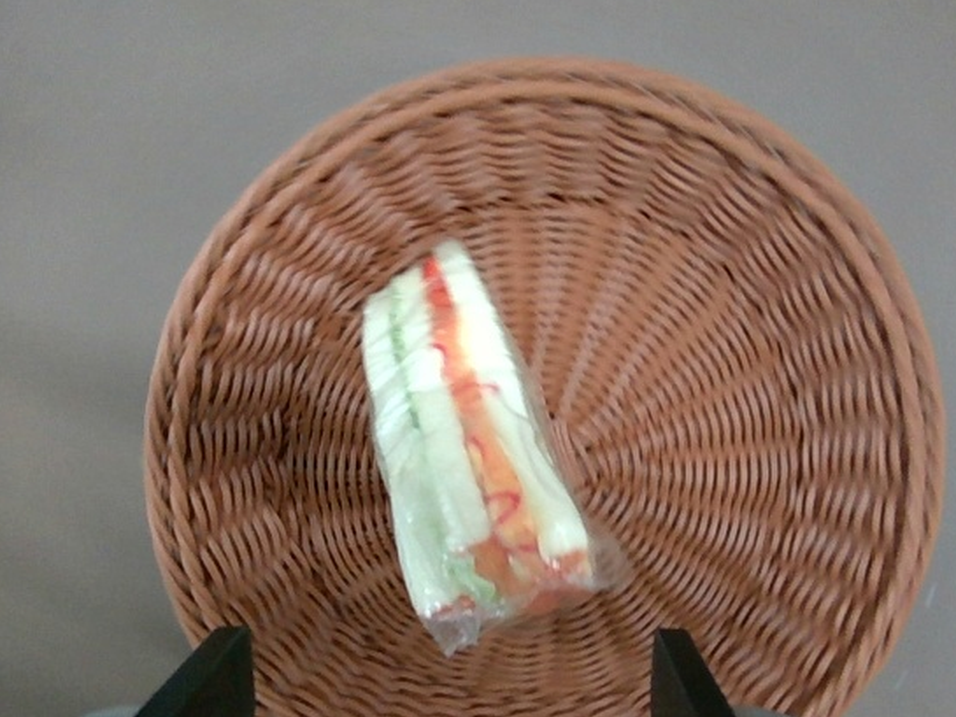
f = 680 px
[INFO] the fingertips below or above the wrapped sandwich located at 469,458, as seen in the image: below
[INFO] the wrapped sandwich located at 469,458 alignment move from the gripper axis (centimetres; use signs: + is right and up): (0.1, 3.7)
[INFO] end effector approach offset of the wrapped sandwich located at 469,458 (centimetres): 3.4
